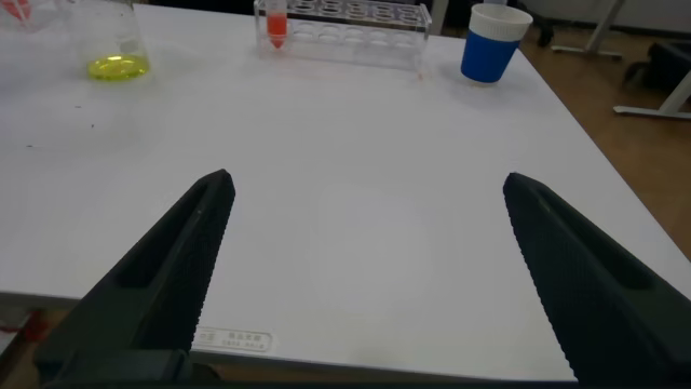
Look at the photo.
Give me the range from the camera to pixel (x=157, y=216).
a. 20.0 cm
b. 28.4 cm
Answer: b
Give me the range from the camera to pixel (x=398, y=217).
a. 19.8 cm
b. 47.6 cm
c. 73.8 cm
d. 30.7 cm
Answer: d
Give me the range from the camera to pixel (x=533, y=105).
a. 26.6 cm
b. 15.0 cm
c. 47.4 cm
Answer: c
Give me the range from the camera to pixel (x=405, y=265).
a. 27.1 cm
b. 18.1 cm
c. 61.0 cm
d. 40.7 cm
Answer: a
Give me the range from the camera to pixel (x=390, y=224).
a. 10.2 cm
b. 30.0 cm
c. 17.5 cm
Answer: b
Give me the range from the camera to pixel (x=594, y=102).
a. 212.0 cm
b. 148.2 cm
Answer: a
